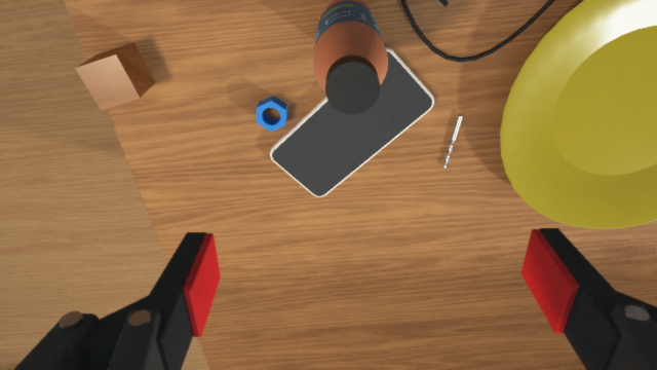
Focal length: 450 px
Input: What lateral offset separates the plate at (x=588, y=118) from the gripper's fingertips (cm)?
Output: 22.2 centimetres right
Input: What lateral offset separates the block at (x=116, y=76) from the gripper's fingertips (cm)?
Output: 18.1 centimetres left
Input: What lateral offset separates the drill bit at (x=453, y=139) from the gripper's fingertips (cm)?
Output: 10.3 centimetres right
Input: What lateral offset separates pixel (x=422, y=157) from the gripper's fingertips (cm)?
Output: 7.8 centimetres right
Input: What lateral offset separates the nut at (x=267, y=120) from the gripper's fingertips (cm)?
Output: 6.8 centimetres left
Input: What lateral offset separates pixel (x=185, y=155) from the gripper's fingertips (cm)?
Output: 15.2 centimetres left
